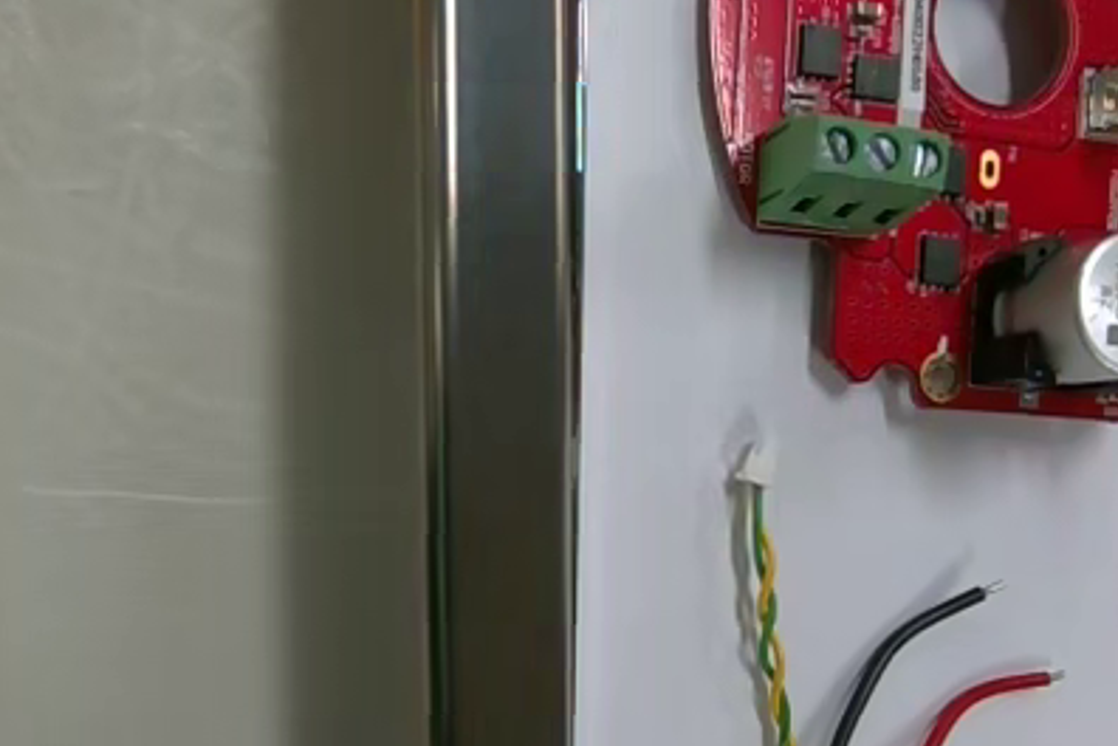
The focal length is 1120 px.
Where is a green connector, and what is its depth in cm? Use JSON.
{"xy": [811, 173], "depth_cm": 12.2}
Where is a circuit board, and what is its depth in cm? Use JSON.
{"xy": [791, 9], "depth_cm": 12.9}
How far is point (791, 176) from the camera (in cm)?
12.5
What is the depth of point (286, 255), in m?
0.111
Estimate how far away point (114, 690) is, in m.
0.108
